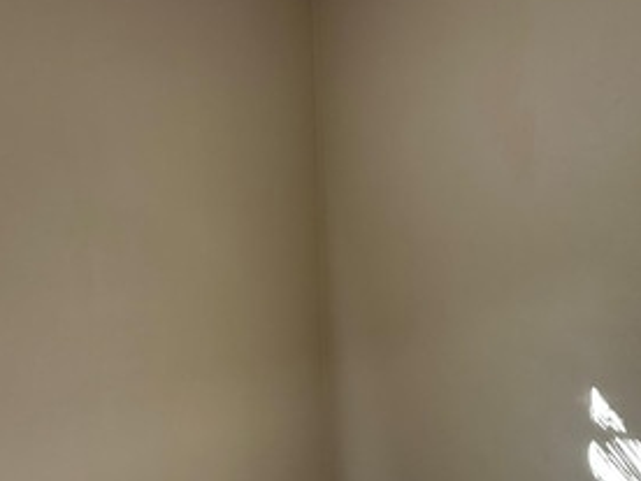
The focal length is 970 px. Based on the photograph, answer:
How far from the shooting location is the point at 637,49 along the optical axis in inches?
119

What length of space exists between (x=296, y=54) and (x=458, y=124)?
875mm

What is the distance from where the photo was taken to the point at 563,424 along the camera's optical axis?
11.0ft

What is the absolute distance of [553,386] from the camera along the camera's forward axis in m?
3.36

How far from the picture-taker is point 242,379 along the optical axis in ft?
13.2

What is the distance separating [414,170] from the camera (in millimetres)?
3793

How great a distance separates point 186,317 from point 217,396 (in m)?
0.37

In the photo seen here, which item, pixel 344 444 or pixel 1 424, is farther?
pixel 344 444

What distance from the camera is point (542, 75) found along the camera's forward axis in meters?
3.31

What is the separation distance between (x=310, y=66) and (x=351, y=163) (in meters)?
0.46

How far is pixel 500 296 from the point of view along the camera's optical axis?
352 cm

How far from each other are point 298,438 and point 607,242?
1.75m

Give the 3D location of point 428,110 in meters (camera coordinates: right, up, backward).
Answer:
(0.41, 0.49, -3.71)

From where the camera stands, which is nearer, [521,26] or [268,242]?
[521,26]

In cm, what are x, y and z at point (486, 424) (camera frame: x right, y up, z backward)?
(64, -70, -362)

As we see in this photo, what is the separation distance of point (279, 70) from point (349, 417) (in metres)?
1.50

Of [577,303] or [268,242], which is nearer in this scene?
[577,303]

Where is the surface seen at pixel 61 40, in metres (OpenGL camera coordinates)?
(-0.87, 0.67, -3.45)

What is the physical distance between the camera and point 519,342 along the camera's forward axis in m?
3.46

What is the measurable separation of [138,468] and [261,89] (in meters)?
1.58

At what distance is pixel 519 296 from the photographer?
345cm
